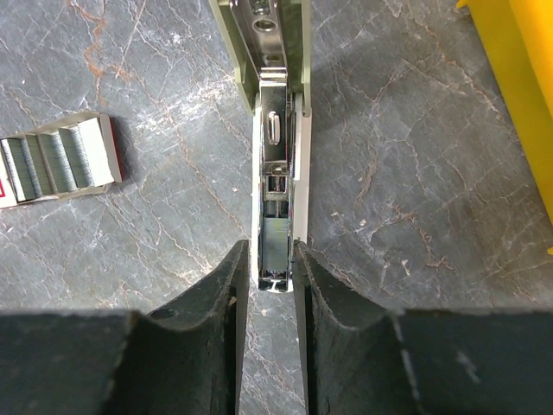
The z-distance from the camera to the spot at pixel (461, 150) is 6.8 inches.
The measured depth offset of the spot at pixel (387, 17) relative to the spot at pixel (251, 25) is 2.4 inches.
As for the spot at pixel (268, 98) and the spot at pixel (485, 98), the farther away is the spot at pixel (485, 98).
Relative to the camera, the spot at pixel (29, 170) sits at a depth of 7.8 inches.
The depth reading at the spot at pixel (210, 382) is 2.6 inches.
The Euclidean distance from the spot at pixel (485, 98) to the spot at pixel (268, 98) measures 4.4 inches.
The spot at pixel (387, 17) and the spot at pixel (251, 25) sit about 3.7 inches from each other.
